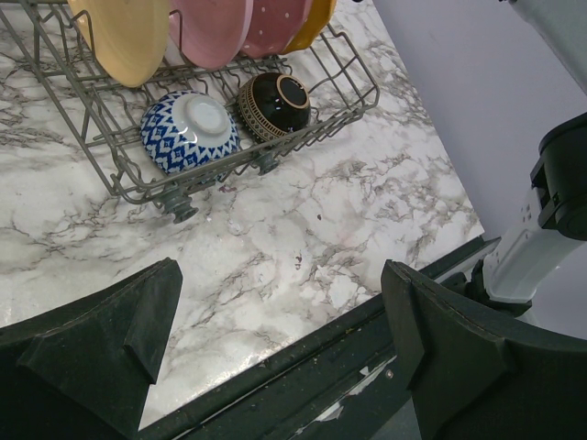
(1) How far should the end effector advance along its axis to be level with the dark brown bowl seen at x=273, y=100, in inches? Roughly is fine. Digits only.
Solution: 14
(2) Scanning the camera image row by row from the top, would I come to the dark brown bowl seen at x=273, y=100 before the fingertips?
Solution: yes
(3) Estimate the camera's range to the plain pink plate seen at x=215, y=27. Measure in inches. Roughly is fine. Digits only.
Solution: 17
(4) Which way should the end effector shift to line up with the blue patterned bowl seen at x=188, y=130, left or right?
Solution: left
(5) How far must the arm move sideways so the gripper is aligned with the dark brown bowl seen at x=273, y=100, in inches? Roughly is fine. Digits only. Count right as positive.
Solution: -1
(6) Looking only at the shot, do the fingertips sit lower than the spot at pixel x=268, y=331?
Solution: no
